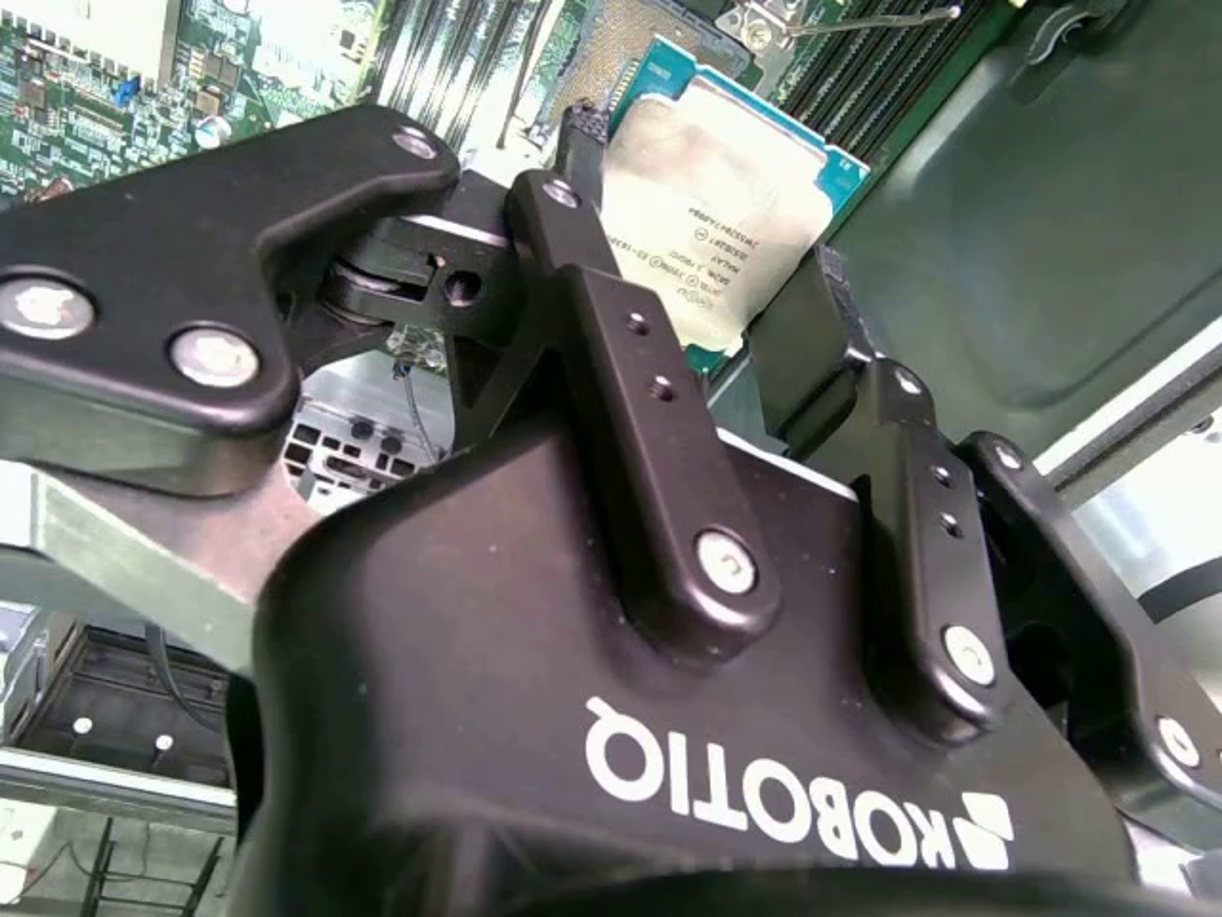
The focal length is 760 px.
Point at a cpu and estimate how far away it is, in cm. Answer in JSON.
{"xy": [755, 182], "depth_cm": 12.8}
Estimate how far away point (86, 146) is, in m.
0.259
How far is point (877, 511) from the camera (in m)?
0.088
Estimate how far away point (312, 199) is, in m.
0.079
